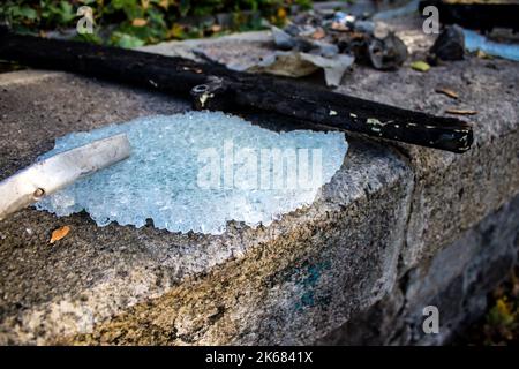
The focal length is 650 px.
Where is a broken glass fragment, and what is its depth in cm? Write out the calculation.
Location: (200, 172)
Edge pixels: (36, 204), (343, 160)
Span in the image = sqrt((343 - 36)**2 + (204 - 160)**2) = 310 px
True span ~ 31.0 cm
Depth = focal length * true span / span in the image = 650 * 31.0 / 310 = 65.0 cm
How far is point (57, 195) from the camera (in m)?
0.623
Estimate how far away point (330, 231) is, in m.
0.640
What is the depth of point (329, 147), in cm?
70.4
